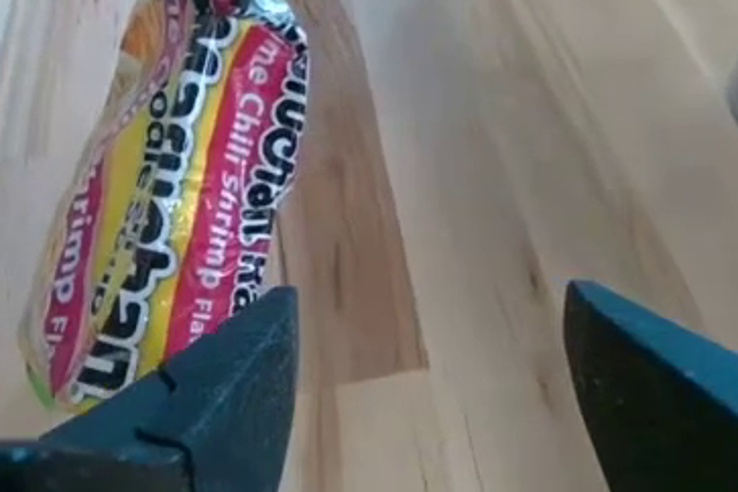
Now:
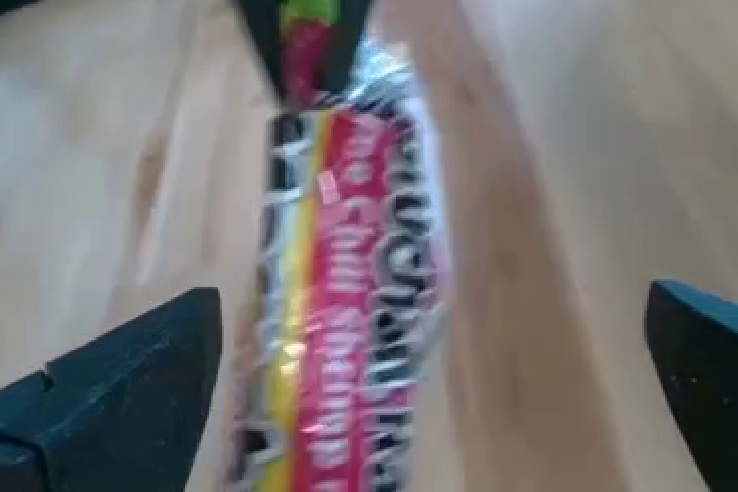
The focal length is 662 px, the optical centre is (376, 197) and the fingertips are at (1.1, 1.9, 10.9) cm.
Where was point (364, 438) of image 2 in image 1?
[235, 271]
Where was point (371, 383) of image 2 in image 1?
[241, 232]
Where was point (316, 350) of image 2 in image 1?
[207, 202]
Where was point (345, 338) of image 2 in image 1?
[229, 197]
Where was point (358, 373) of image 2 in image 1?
[235, 224]
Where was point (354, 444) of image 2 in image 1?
[228, 275]
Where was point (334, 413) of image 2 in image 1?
[216, 249]
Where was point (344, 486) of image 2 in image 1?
[215, 304]
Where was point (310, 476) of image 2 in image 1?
[193, 293]
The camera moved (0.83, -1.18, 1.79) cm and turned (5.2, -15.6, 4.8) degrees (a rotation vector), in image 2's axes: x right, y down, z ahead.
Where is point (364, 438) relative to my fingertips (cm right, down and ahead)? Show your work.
In image 1: (235, 271)
Lens distortion: small
With the camera's turn undone = (235, 271) rotated by (-5.2, 15.6, -4.8) degrees = (426, 335)
Shift in y = 335 - 438 = -103 px
Pixels from centre = 335 - 197 = 138 px
Depth = (focal length * move down - pixels from centre * move ahead) / shift = (662 * (-1.18) - 138 * 1.79) / (-103) = (-781.16 - 247.02) / (-103) = -1028.18 / (-103) = 10.0 cm
Right of the camera = (x - centre x) * depth / focal length = (364 - 376) * 10.0 / 662 = -0.2 cm
Down from the camera = (y - centre y) * depth / focal length = (438 - 197) * 10.0 / 662 = 3.6 cm
From the fingertips = (right, down, depth) - fingertips = (-0.2, 3.6, 10.0) - (1.1, 1.9, 10.9) = (-1.3, 1.7, -0.9) cm
Would closing now pinch that exact spot? maybe
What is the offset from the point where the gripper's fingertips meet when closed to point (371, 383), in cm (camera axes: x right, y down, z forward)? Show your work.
In image 1: (241, 232)
Lens distortion: small
With the camera's turn undone = (241, 232) rotated by (-5.2, 15.6, -4.8) degrees = (429, 295)
Shift in y = 295 - 383 = -88 px
Pixels from centre = 295 - 197 = 98 px
Depth = (focal length * move down - pixels from centre * move ahead) / shift = (662 * (-1.18) - 98 * 1.79) / (-88) = (-781.16 - 175.42) / (-88) = -956.58 / (-88) = 10.9 cm
Right of the camera = (x - centre x) * depth / focal length = (371 - 376) * 10.9 / 662 = -0.1 cm
Down from the camera = (y - centre y) * depth / focal length = (383 - 197) * 10.9 / 662 = 3.1 cm
From the fingertips = (right, down, depth) - fingertips = (-0.1, 3.1, 10.9) - (1.1, 1.9, 10.9) = (-1.2, 1.2, 0.0) cm
Would closing now pinch that exact spot? maybe
